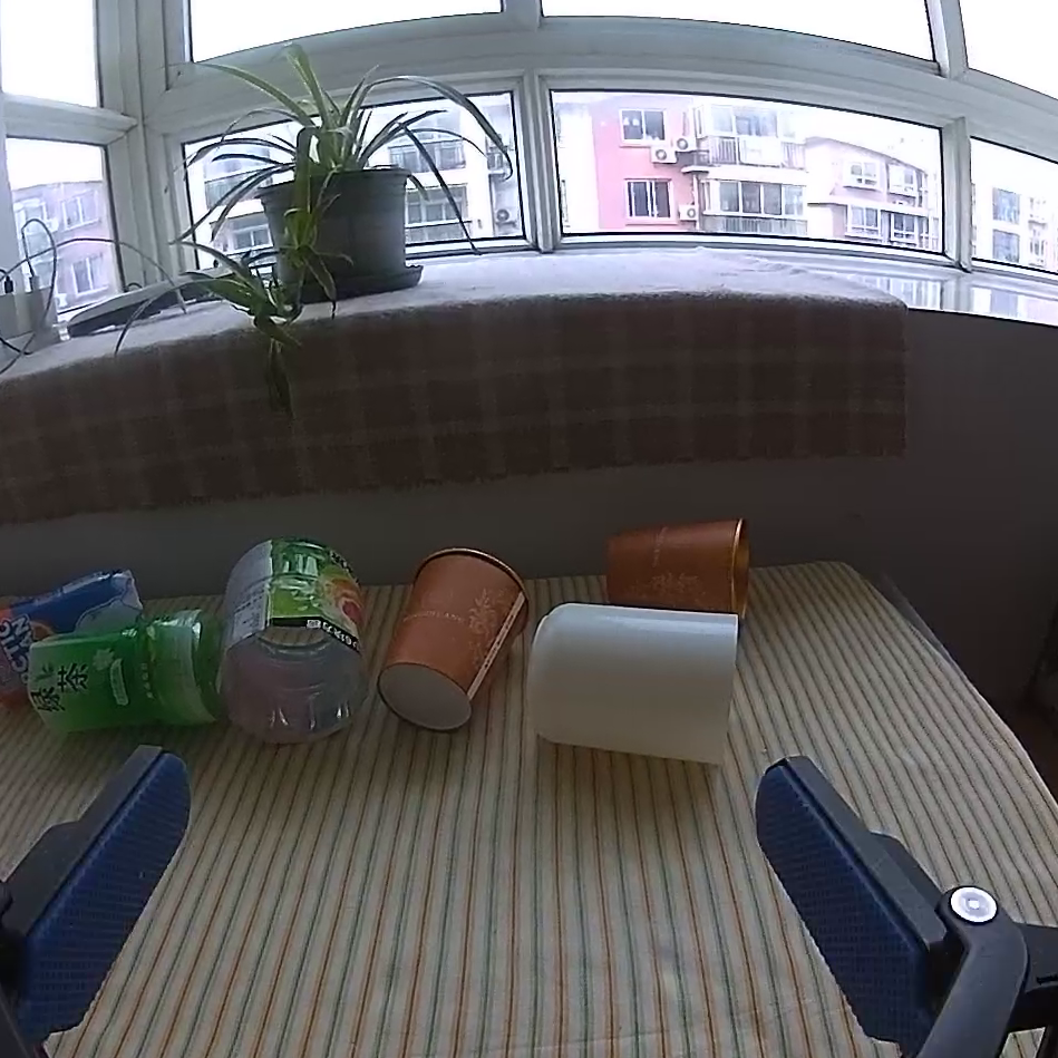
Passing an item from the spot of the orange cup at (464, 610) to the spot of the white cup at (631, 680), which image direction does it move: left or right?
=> right
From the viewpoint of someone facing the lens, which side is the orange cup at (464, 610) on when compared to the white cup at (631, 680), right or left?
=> right
